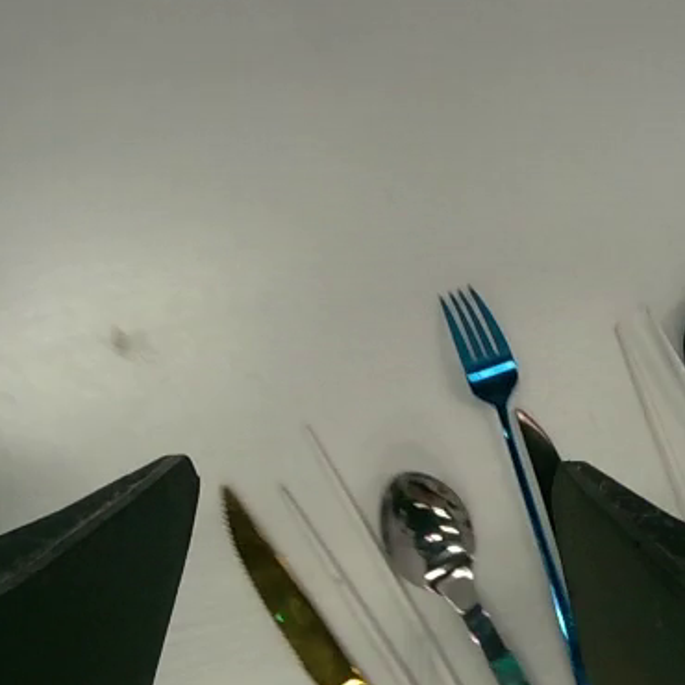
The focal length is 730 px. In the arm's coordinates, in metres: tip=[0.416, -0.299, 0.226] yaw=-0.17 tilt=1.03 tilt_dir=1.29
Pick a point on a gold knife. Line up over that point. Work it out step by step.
Gold knife: at (326, 665)
Going straight down, the gripper lands at: (316, 481)
Error right in the picture: about 0.005 m
Error up in the picture: about -0.083 m
Picture right, in the arm's axes = (cos(yaw), sin(yaw)) = (cos(-0.17), sin(-0.17)) = (0.986, -0.169)
Picture up, in the arm's axes = (-sin(yaw), cos(yaw)) = (0.169, 0.986)
Move = error right * picture right + error up * picture up = 0.005 * (0.986, -0.169) + (-0.083) * (0.169, 0.986) = (-0.009, -0.083) m
New position = tip + move = (0.416, -0.299) + (-0.009, -0.083) = (0.407, -0.382) m
Length of the move = sqrt((-0.009)^2 + (-0.083)^2) = 0.083 m
Lined up already (within 0.02 m)? 0.083 >= 0.02, so no
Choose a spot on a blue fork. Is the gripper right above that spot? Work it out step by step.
Blue fork: at (491, 369)
Going straight down, the gripper lands at: (316, 481)
Error right in the picture: about 0.078 m
Error up in the picture: about 0.051 m
Picture right, in the arm's axes = (cos(yaw), sin(yaw)) = (cos(-0.17), sin(-0.17)) = (0.986, -0.169)
Picture up, in the arm's axes = (-sin(yaw), cos(yaw)) = (0.169, 0.986)
Move = error right * picture right + error up * picture up = 0.078 * (0.986, -0.169) + 0.051 * (0.169, 0.986) = (0.086, 0.037) m
New position = tip + move = (0.416, -0.299) + (0.086, 0.037) = (0.502, -0.262) m
Length of the move = sqrt(0.086^2 + 0.037^2) = 0.094 m
Lined up (within 0.02 m)? 0.094 >= 0.02, so no
